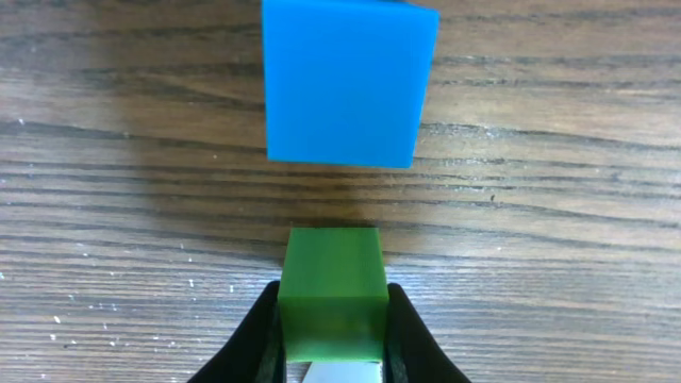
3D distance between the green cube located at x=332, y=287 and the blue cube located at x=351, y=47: 5 centimetres
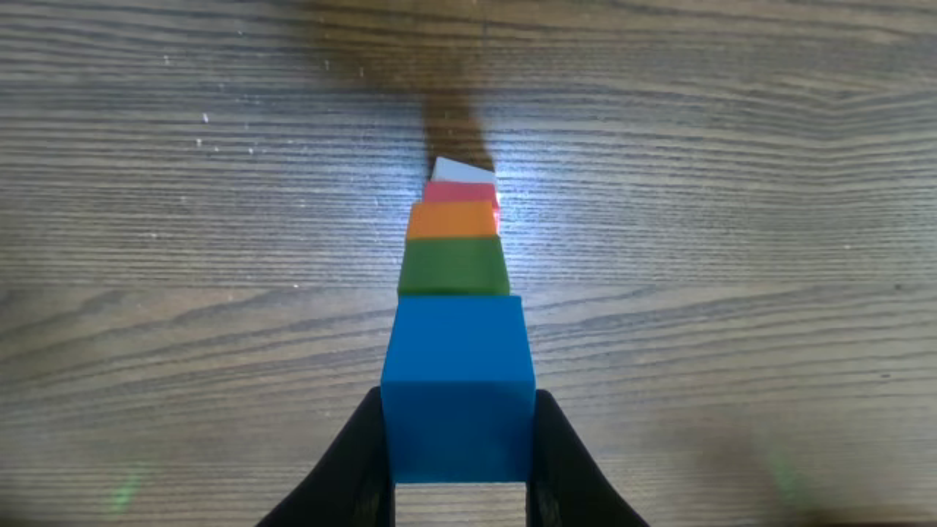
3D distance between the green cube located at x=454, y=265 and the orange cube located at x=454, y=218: 2 centimetres
